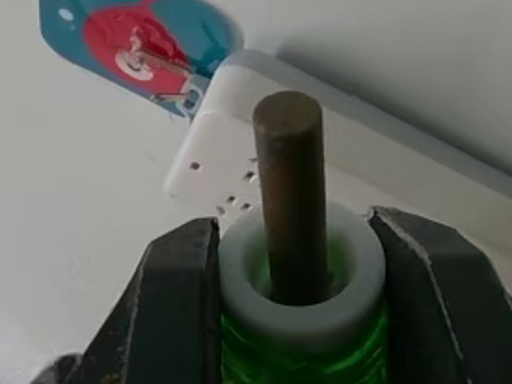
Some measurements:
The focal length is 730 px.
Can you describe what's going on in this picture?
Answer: A green, see-through object with a pale round rim sits between two dark gripper jaws, and a brown rod appears to stick up from its opening. Behind it, a white object with small dark holes lies on a pale surface. A shiny blue and red item is near the top left.
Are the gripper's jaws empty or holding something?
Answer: The jaws are holding something.
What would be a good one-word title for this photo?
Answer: Grasp
